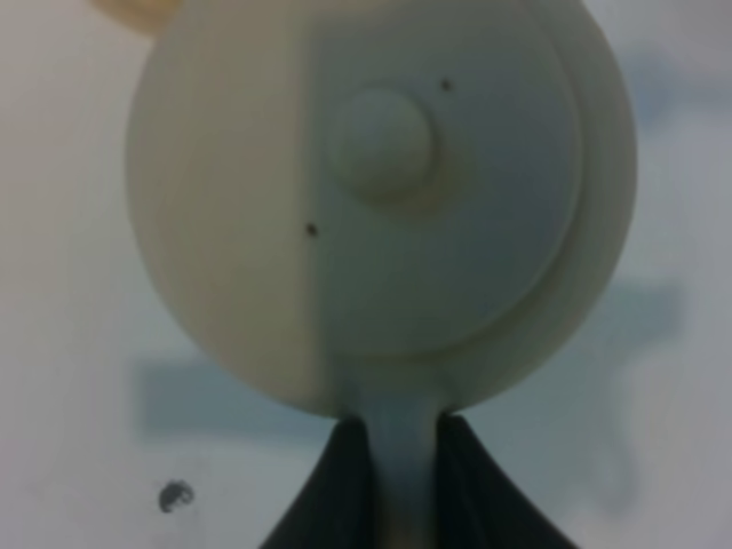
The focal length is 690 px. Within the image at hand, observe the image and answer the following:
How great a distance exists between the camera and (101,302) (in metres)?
0.206

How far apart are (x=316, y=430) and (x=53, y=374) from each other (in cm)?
8.4

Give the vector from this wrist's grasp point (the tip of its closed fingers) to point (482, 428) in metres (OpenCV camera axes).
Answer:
(0.040, 0.028, 0.143)

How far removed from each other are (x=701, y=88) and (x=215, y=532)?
0.261 meters

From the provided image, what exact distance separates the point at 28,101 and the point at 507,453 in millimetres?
202

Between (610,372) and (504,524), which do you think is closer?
(504,524)

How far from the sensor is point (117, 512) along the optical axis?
212mm

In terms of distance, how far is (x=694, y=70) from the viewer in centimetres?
29.7

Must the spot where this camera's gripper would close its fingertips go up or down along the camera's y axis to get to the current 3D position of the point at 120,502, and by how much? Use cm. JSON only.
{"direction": "down", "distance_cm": 3.9}

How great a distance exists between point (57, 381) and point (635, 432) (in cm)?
22.5

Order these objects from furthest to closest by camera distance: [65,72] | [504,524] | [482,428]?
[482,428]
[65,72]
[504,524]

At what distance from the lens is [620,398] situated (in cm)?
29.1

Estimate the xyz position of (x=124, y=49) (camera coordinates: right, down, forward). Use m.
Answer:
(-0.071, -0.065, 0.204)

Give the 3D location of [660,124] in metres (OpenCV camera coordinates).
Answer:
(0.121, -0.063, 0.291)

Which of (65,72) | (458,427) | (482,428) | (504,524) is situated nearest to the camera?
(504,524)

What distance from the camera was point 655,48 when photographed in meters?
0.287

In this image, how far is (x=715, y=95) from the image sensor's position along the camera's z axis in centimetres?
30.2

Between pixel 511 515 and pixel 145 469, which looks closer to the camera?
pixel 511 515

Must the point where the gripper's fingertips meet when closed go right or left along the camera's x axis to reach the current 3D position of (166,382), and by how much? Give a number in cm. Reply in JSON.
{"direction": "left", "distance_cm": 6.5}

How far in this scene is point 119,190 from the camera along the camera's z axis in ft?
0.677

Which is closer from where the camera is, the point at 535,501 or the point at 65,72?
the point at 65,72

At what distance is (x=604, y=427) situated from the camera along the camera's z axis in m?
0.288

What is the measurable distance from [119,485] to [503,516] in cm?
16.1

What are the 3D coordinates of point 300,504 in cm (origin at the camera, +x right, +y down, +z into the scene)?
(-0.9, 2.9, 9.0)

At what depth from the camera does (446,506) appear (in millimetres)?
98

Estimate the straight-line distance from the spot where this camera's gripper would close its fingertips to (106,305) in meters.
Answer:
0.120
